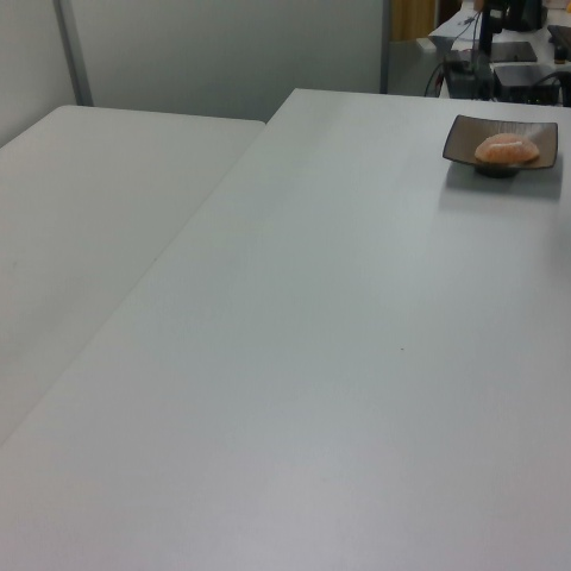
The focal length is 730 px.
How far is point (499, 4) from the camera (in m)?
1.086
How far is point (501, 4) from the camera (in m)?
1.084
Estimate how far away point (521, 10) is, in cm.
118.3
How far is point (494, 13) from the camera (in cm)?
111.4
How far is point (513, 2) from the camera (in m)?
1.185
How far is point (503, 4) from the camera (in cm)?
108.5
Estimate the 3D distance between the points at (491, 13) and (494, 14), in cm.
0.4
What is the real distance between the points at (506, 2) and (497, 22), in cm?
3.0
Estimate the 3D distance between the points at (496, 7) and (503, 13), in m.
0.019
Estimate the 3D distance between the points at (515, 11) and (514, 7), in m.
0.006
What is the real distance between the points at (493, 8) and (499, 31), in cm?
3.7
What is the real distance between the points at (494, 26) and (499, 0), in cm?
4.6
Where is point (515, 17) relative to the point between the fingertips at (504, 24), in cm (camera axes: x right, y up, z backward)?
2.7, 2.1, -2.6
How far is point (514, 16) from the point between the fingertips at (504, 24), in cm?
4.3
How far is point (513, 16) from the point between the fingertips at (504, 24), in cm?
4.3
